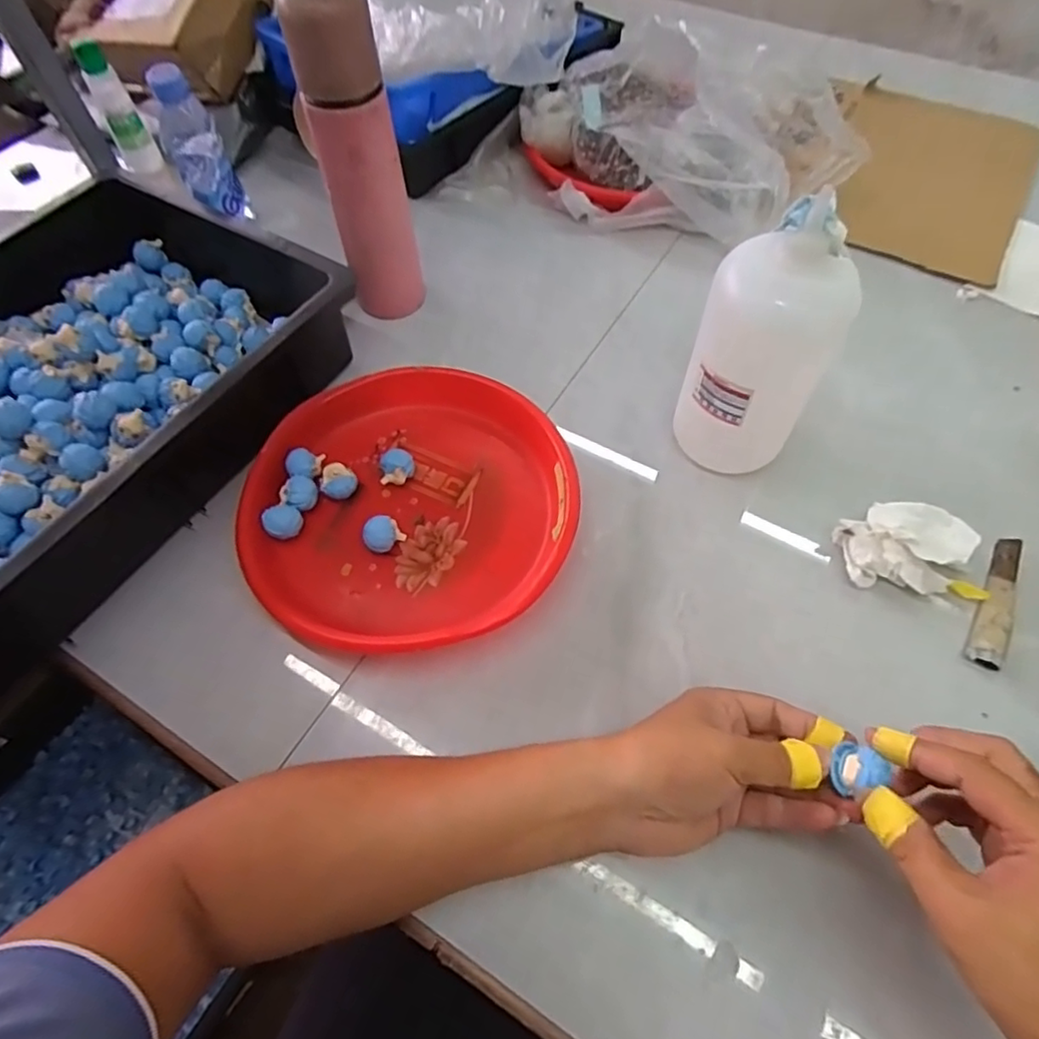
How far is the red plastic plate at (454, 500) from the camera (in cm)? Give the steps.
Edge pixels: (237, 508), (581, 508)
True span across the view: about 27.2 cm
Span in pixels = 581 - 237 = 344 px
Focal length: about 610 px
Depth = focal length * true span / span in pixels = 610 * 27.2 / 344 = 48.2 cm
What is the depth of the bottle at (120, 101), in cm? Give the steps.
Edge pixels: (84, 40), (150, 173)
True span across the view: about 16.5 cm
Span in pixels = sqrt((150 - 84)^2 + (173 - 40)^2) = 148 px
Depth = focal length * true span / span in pixels = 610 * 16.5 / 148 = 68.0 cm
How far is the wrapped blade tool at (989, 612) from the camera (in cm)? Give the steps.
Edge pixels: (1020, 539), (981, 666)
True span across the view: about 9.7 cm
Span in pixels = sqrt((1020 - 981)^2 + (666 - 539)^2) = 133 px
Depth = focal length * true span / span in pixels = 610 * 9.7 / 133 = 44.5 cm
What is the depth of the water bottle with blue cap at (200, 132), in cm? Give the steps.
Edge pixels: (155, 63), (226, 217)
True span across the view: about 16.6 cm
Span in pixels = sqrt((226 - 155)^2 + (217 - 63)^2) = 170 px
Depth = focal length * true span / span in pixels = 610 * 16.6 / 170 = 59.6 cm
